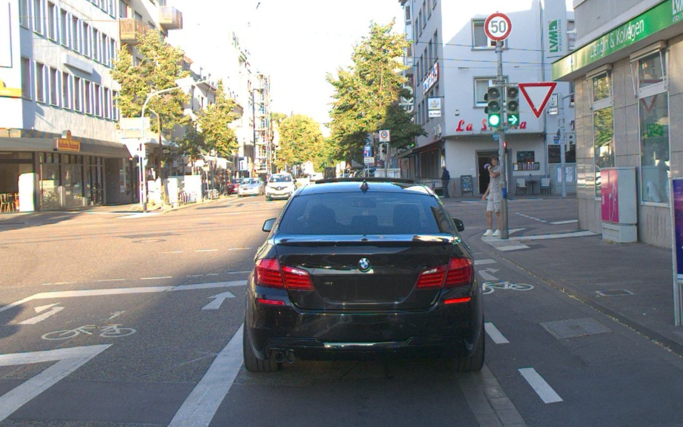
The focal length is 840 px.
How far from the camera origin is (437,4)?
48.0 metres

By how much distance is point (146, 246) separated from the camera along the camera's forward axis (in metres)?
18.4

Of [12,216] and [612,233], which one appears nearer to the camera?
[612,233]

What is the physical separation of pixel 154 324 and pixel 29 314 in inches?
72.5

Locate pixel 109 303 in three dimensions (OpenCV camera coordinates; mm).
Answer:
(-2885, 1068, 10656)

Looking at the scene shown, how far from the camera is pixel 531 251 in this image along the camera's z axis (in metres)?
14.6

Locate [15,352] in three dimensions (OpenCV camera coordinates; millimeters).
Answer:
(-2934, 1194, 7782)

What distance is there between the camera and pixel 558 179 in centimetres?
4630

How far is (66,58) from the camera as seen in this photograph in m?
42.9

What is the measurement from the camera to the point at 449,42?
46247 mm

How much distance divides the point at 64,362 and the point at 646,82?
45.9 feet

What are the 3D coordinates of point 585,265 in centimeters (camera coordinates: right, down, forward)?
(357, 73, 1210)

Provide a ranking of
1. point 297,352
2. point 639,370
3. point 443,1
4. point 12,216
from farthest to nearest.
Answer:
point 443,1, point 12,216, point 639,370, point 297,352

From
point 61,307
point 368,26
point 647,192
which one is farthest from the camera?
point 368,26

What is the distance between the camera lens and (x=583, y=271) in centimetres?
1138

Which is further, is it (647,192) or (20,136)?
(20,136)

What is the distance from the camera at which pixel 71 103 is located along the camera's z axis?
144ft

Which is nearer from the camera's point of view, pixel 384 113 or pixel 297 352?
pixel 297 352

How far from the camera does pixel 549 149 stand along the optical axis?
46779 millimetres

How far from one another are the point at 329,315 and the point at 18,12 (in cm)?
3504

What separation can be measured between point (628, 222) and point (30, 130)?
30.3 metres

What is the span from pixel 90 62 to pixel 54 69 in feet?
19.4

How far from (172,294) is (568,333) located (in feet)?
18.5
